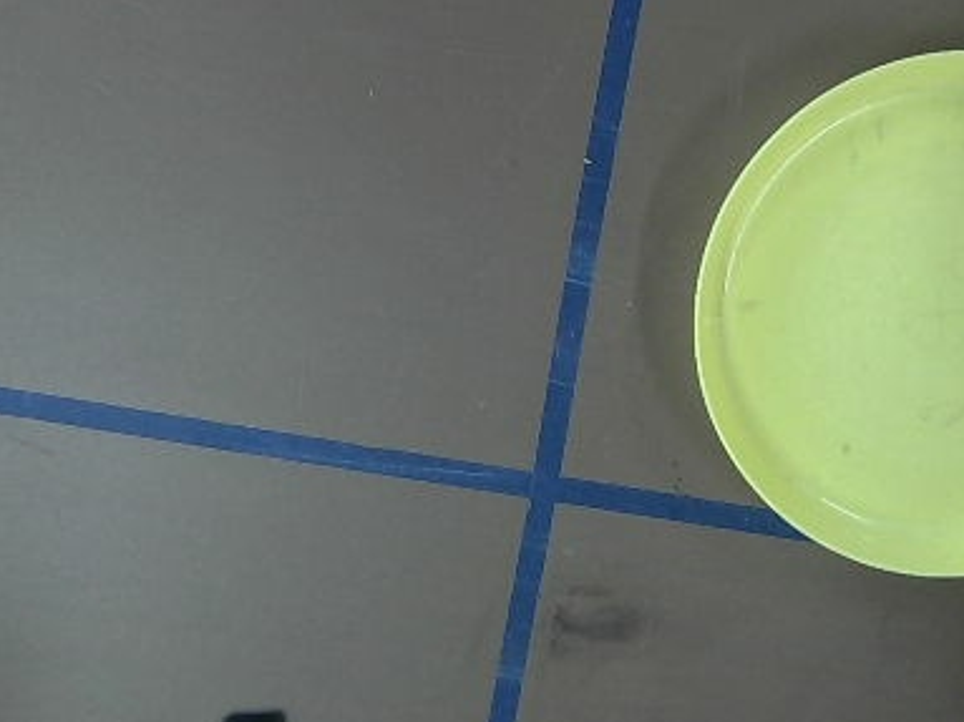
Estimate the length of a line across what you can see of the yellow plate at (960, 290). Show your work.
Actual span ≈ 18.3 cm
Opposite edges: (957, 54), (957, 574)
Span in pixels = 574 − 54 = 520 px
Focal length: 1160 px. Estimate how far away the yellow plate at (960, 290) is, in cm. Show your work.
Distance = focal length × actual span ÷ span in pixels = 1160 × 18.3 ÷ 520 = 40.8 cm
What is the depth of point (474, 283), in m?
0.413
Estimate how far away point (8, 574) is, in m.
0.424
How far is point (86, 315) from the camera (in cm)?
41.2
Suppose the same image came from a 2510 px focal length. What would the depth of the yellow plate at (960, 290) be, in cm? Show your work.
Distance = focal length × actual span ÷ span in pixels = 2510 × 18.3 ÷ 520 = 88.3 cm
